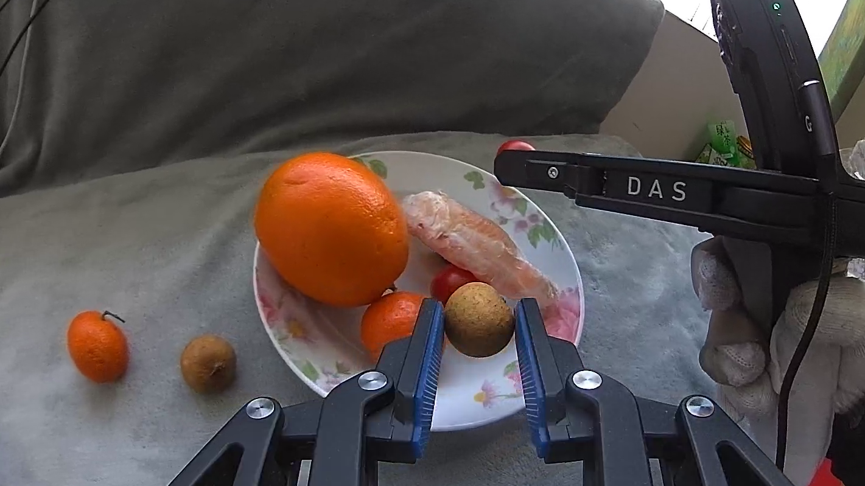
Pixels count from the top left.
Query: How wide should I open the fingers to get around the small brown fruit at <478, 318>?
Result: 26mm
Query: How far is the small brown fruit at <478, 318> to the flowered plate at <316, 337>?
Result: ~84mm
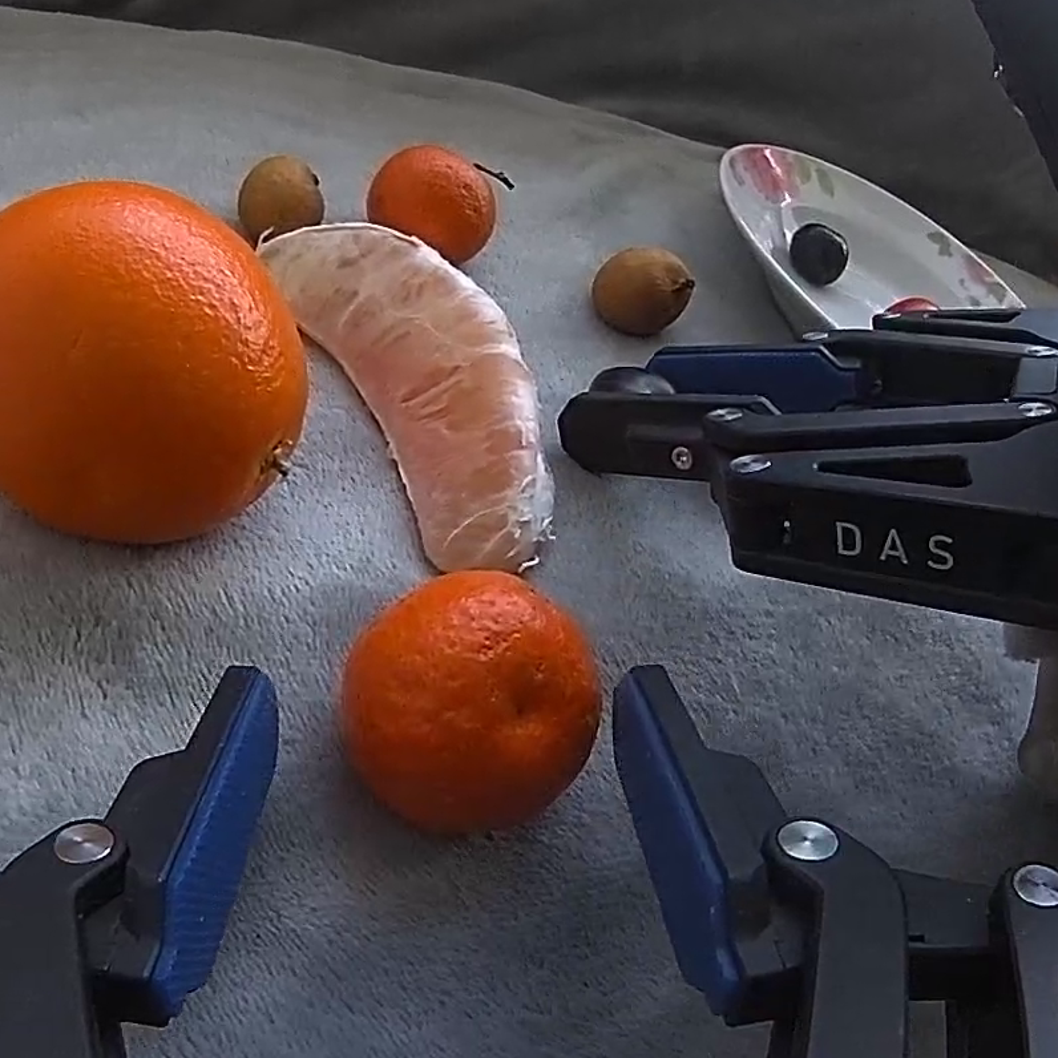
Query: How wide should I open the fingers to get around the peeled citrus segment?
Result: 37mm
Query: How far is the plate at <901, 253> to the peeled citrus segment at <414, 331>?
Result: ~263mm
